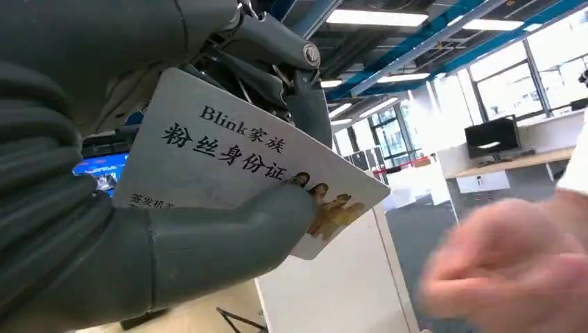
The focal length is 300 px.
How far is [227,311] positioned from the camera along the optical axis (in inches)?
30.89

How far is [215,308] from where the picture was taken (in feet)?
2.73

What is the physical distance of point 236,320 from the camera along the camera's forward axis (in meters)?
0.72
